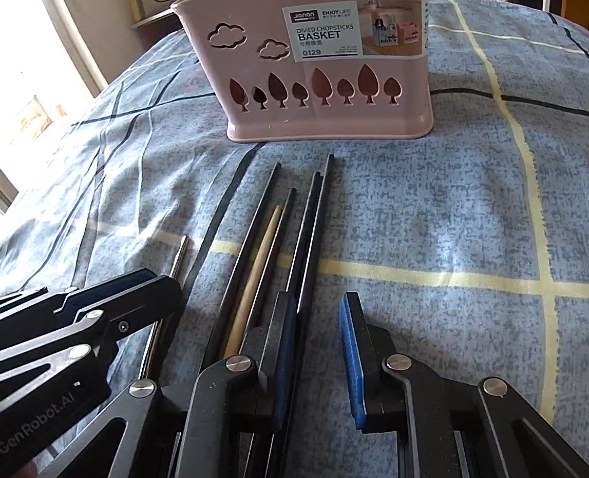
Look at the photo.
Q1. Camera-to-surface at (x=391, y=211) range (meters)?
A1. Around 0.149 m.

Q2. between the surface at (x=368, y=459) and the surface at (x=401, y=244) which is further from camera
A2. The surface at (x=401, y=244).

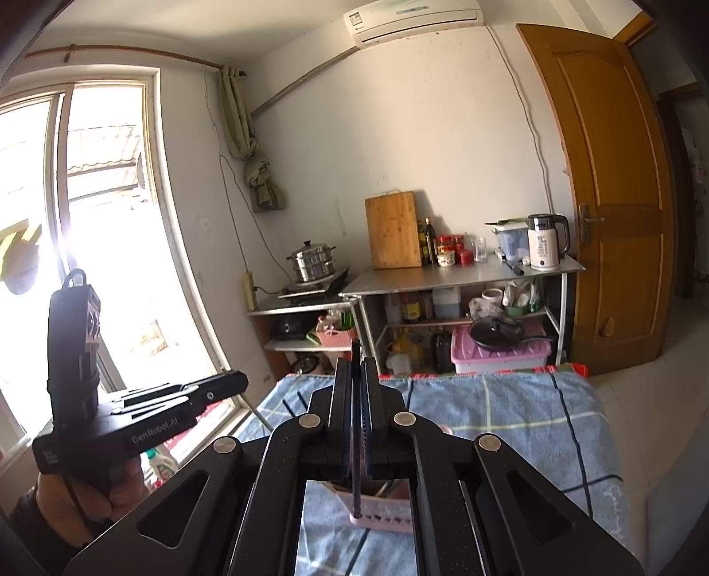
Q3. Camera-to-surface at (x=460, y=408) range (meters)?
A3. Around 0.484 m.

